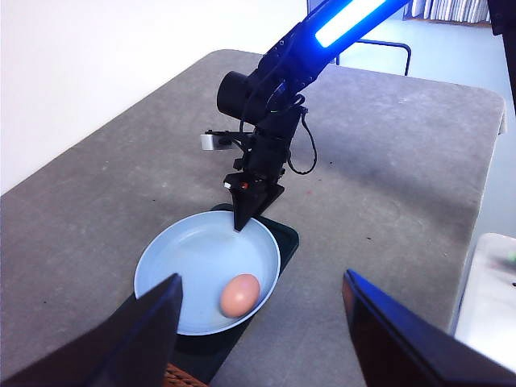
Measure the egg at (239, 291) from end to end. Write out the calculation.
True size ≈ 5.1 cm
Opposite edges: (239, 275), (239, 316)
Apparent size = 316 - 275 = 41 px
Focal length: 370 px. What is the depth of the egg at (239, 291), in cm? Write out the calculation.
Distance = focal length × true size / apparent size = 370 × 5.1 / 41 = 46.0 cm
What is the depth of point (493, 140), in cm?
71.3
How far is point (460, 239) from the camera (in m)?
0.547
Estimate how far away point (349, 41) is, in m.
0.413
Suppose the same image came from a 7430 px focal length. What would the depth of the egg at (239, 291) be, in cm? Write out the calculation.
Distance = focal length × true size / apparent size = 7430 × 5.1 / 41 = 924.2 cm
